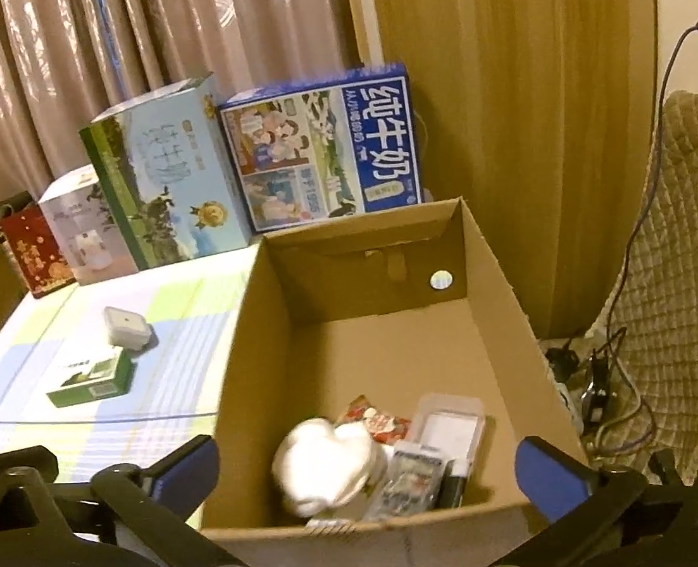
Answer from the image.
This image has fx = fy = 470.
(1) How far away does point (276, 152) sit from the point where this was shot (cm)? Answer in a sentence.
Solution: The z-distance from the camera to point (276, 152) is 68.4 cm.
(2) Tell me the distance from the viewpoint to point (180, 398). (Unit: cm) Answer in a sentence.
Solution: Measured from the camera, point (180, 398) is 49.5 cm away.
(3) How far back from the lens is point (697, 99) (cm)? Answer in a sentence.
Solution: Measured from the camera, point (697, 99) is 53.5 cm away.
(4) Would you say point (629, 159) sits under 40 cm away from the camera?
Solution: Nope
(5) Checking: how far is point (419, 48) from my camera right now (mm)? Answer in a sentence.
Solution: Seen from the camera, point (419, 48) lies at a depth of 671 mm.
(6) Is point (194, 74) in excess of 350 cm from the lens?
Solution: Nope
